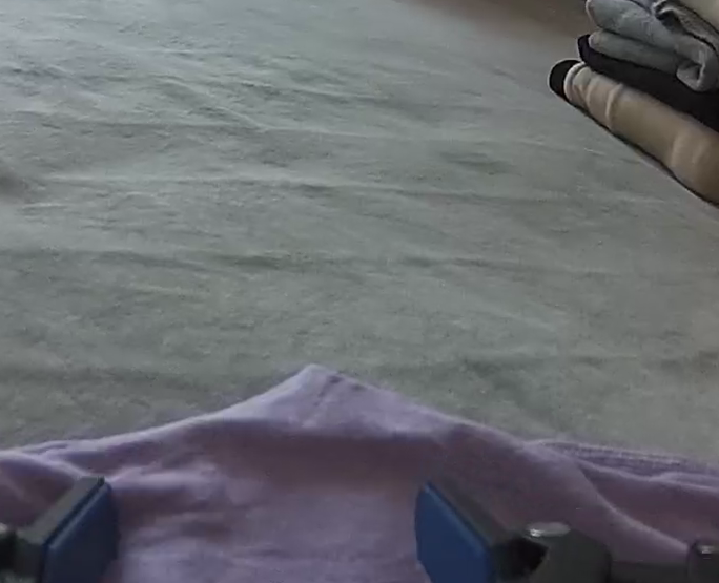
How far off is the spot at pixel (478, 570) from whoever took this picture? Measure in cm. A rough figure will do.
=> 12 cm
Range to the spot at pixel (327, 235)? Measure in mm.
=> 297 mm
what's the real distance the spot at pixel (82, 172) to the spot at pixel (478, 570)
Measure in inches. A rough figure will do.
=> 9 in
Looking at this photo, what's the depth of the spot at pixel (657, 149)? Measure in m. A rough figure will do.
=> 0.49 m
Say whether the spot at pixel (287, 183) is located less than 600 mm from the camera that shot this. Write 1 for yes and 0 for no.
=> 1
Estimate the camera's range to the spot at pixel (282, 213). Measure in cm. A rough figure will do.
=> 30 cm
